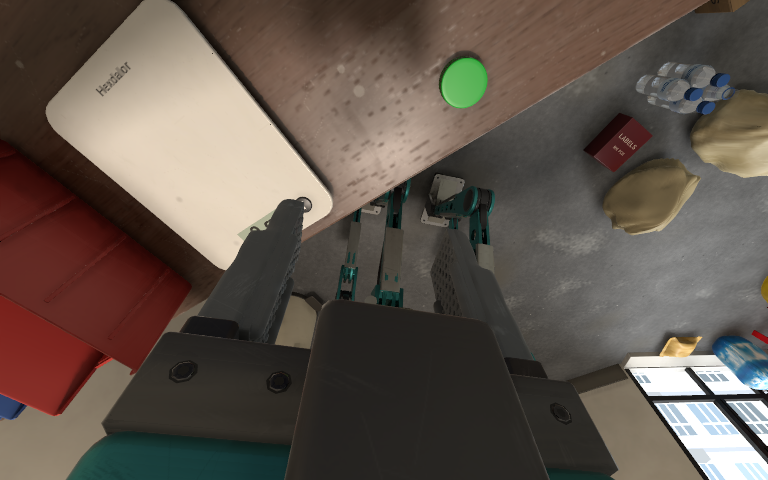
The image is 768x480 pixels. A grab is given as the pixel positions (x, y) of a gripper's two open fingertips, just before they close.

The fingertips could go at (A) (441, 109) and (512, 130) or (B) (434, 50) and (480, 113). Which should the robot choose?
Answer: B

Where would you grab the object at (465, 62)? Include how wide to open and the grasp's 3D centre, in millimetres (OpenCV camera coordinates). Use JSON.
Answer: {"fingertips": [[440, 113], [483, 46]], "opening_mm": 62, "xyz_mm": [68, -141, 287]}

